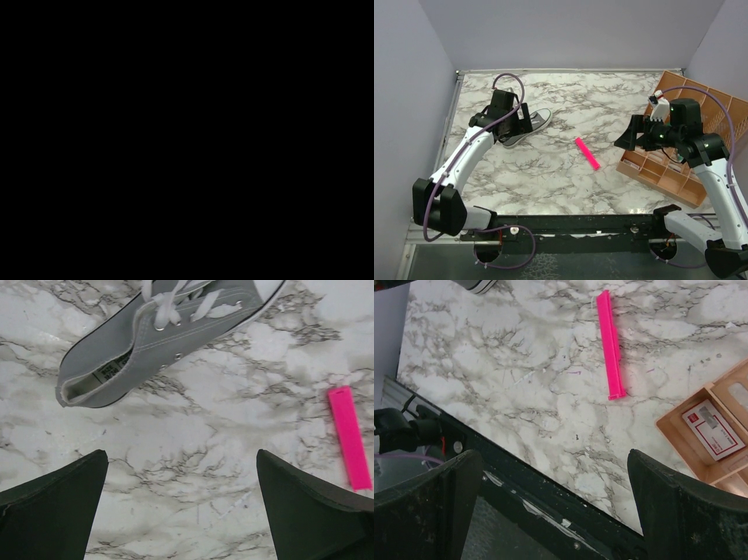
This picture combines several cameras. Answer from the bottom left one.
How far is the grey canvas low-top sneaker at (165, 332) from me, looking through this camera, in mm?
roughly 207 mm

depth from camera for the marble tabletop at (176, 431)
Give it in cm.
roughly 29.3 cm

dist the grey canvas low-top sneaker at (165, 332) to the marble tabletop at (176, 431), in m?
roughly 0.121 m

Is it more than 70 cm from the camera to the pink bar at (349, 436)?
no

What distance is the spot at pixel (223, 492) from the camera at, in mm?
roughly 324 mm

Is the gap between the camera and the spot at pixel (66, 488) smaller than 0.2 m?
yes

